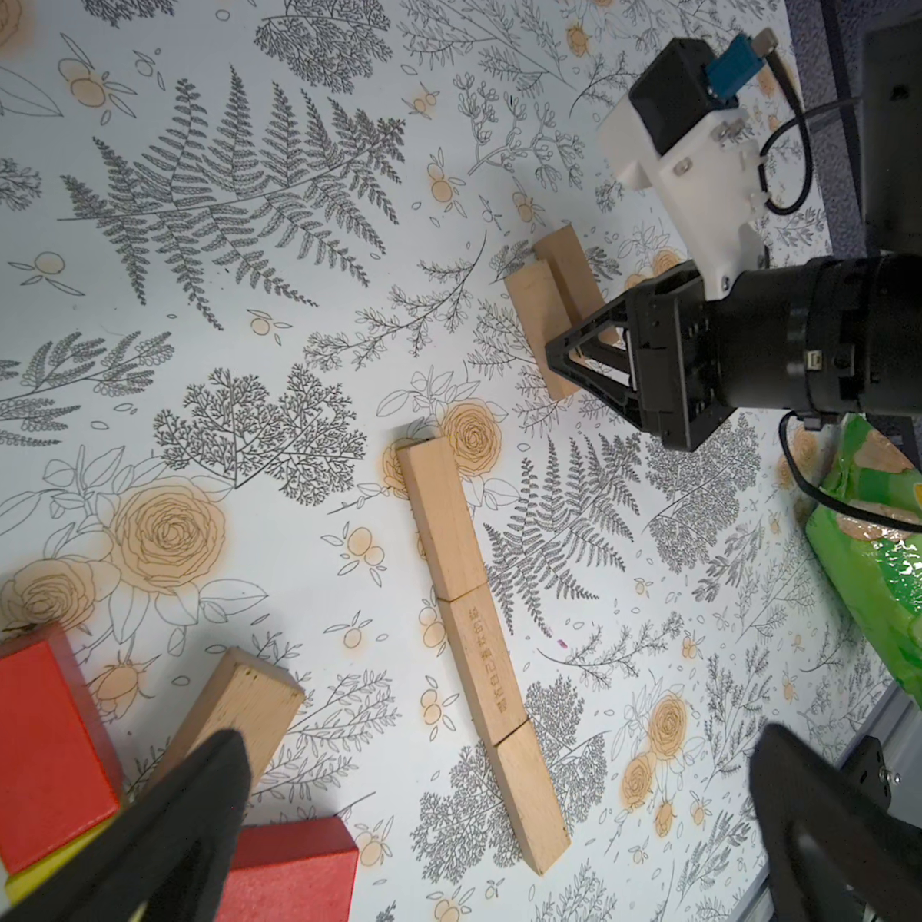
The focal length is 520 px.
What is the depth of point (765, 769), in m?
0.085
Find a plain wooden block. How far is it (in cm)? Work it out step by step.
Location: (430, 469)
Endpoints: (421, 443), (464, 594)
Size in pixels = √((464 - 421)² + (594 - 443)²) = 157 px
Real size ≈ 7.5 cm
Distance = focal length × real size / size in pixels = 520 × 7.5 / 157 = 24.8 cm
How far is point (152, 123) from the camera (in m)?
0.213
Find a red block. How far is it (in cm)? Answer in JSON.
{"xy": [15, 712], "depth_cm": 15.8}
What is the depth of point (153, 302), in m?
0.209
